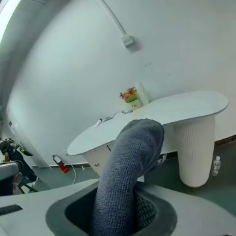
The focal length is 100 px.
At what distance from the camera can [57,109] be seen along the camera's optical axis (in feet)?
4.31

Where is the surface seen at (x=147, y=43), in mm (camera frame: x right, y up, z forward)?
(252, 645, 752)

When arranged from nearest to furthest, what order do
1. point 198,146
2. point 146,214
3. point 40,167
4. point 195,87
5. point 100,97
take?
point 146,214 < point 198,146 < point 195,87 < point 100,97 < point 40,167

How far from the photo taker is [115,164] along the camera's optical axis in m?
0.08

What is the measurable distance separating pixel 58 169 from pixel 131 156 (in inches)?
110.51

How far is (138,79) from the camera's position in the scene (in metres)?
0.89

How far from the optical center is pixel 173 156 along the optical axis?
3.476 ft

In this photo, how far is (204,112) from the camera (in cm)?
37.6

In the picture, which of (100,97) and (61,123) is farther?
(61,123)

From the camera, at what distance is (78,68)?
1.00 metres

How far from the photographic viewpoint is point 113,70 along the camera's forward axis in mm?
920

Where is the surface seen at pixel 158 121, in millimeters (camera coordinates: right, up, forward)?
(211, -14, 498)

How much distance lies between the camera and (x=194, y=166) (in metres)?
0.58

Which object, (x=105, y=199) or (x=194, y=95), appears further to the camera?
(x=194, y=95)

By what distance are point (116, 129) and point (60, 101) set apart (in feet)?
3.38

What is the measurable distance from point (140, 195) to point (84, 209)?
47mm

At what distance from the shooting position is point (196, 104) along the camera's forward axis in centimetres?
47.6

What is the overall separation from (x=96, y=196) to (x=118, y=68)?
99.2 centimetres

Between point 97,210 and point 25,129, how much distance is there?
2989 mm

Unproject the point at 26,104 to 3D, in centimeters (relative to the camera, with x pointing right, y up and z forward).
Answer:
(-176.0, 33.0, 150.6)

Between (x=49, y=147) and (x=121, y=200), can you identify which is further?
(x=49, y=147)

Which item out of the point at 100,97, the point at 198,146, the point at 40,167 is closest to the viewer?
the point at 198,146

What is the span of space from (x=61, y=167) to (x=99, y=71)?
2.03 metres
